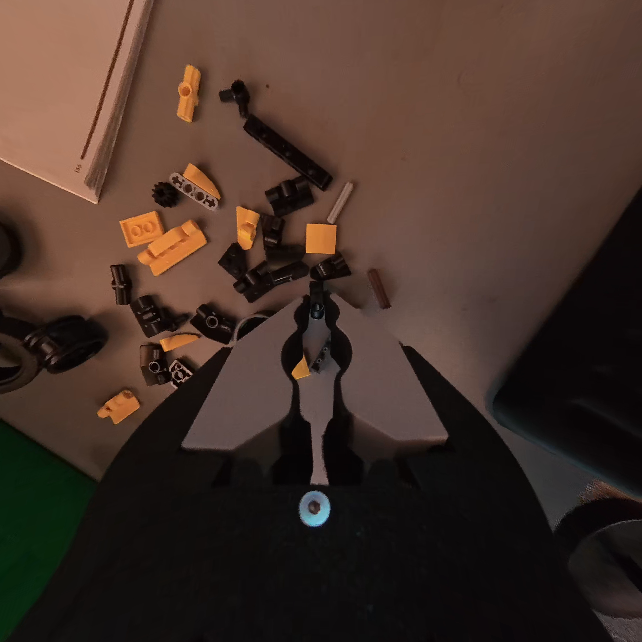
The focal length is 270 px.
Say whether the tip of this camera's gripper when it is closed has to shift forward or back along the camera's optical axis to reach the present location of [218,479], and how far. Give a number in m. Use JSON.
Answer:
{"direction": "back", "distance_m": 0.095}

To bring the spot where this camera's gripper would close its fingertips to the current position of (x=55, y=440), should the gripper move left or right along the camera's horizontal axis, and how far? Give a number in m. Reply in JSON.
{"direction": "left", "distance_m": 0.191}

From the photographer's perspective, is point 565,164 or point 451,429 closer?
point 451,429

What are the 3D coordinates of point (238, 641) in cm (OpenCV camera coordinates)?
(-1.1, 4.4, 3.7)

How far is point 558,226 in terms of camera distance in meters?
0.146

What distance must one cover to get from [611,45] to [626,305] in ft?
0.415

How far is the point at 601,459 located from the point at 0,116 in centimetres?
38.3

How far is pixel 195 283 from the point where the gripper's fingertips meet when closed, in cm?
8.0

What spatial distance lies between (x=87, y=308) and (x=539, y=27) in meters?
0.295

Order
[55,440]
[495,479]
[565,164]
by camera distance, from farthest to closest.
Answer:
[55,440] → [565,164] → [495,479]

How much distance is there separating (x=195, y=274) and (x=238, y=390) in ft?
0.373

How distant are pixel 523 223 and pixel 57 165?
263 mm

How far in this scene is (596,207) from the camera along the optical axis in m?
0.143

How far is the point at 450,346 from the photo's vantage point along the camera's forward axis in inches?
6.36

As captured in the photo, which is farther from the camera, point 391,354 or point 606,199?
point 606,199

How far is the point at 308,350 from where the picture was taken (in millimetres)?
168

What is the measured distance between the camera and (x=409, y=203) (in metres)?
0.150

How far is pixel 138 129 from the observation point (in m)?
0.154

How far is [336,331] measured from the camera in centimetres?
10.7

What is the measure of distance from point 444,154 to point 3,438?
13.06 inches

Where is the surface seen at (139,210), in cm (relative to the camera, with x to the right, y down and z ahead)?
(-10.9, -6.7, 16.2)

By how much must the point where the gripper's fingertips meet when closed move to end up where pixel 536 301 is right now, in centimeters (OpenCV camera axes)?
(12.2, 0.3, 0.1)

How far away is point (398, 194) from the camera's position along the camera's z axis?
0.150 m

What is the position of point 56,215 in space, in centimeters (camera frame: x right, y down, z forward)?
(-16.3, -6.5, 16.6)

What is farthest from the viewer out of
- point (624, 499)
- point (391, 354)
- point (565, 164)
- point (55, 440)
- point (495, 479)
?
point (624, 499)

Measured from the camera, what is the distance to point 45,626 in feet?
0.131

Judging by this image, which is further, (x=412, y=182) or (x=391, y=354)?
(x=412, y=182)
